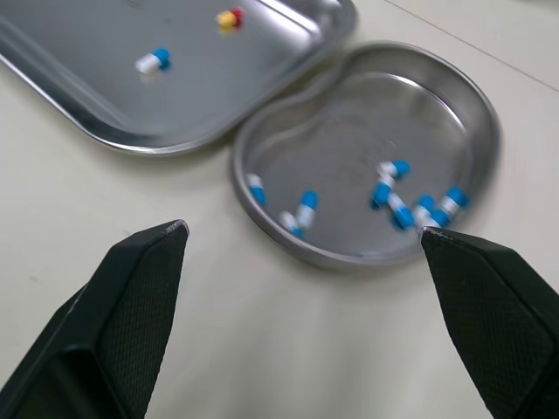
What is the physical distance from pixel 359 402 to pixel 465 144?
17.1 centimetres

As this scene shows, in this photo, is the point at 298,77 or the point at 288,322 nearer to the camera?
the point at 288,322

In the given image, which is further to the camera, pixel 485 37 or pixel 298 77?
pixel 485 37

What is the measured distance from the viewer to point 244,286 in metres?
0.158

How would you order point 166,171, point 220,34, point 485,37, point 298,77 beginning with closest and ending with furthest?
point 166,171
point 298,77
point 220,34
point 485,37

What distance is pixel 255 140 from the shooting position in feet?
0.603

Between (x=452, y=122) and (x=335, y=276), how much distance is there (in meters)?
0.143

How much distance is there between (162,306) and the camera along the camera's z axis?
0.078 metres

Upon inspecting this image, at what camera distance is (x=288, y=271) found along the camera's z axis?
0.164 m

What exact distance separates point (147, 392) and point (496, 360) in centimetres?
7.2

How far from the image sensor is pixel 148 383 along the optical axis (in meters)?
0.070

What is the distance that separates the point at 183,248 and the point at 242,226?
0.252ft

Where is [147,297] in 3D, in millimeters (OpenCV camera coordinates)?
(-27, 17, 70)

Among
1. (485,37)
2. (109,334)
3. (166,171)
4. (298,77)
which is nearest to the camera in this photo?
(109,334)

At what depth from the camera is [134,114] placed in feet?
0.670

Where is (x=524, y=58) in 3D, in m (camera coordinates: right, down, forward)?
(0.213, -0.134, 0.289)

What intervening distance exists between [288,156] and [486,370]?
0.145 metres

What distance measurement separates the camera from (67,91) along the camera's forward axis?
0.193m

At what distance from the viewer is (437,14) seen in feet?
1.006

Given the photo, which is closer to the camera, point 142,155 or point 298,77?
point 142,155

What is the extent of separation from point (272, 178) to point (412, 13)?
235mm

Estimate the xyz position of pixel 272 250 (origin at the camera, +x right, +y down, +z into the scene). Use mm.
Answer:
(-3, 19, 169)

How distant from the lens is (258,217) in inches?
6.23
